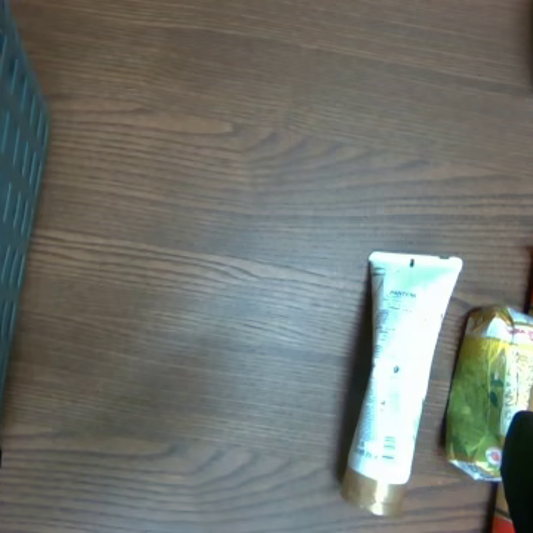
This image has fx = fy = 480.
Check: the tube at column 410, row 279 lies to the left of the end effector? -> no
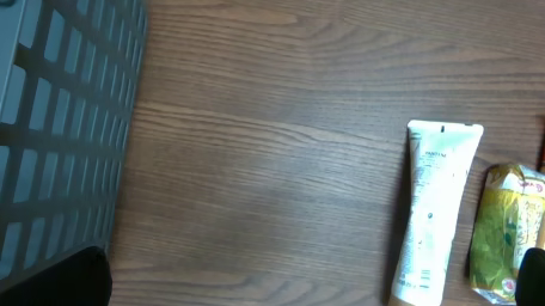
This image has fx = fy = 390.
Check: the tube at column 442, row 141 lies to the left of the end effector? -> no
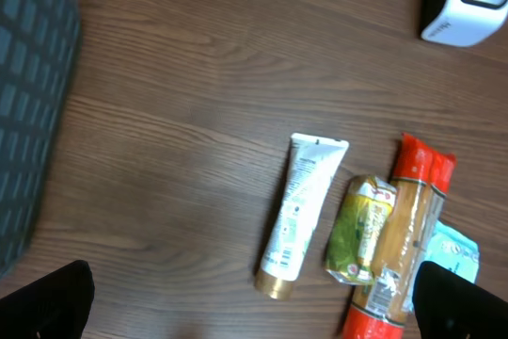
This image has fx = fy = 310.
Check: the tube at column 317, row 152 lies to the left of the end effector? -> no
